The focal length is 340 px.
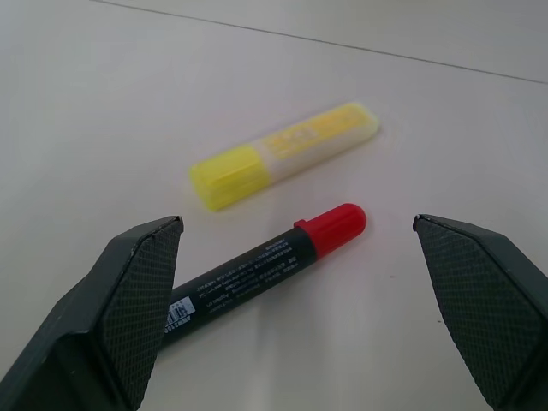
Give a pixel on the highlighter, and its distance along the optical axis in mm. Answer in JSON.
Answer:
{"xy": [282, 154], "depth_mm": 173}

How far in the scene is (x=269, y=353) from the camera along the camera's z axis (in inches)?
5.20

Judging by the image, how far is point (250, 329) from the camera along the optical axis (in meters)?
0.14

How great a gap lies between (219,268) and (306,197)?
6.5 centimetres

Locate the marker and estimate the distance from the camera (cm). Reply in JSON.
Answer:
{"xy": [265, 261], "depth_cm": 13.5}

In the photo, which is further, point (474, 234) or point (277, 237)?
point (277, 237)

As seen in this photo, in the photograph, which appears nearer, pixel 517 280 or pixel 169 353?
pixel 517 280

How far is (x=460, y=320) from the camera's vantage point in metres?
0.08

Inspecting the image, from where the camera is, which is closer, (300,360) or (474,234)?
(474,234)

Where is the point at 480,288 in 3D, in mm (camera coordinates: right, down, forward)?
(45, 18, 71)

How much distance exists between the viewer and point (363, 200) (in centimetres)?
17.6

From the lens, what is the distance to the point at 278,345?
0.440 ft

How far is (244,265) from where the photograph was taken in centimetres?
13.3

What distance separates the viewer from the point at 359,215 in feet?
0.50

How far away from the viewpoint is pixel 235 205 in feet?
0.57

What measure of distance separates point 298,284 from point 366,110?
4.57 inches

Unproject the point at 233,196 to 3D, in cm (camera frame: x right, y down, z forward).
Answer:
(-1.8, -0.4, 16.7)

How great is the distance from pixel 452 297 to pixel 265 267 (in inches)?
2.76
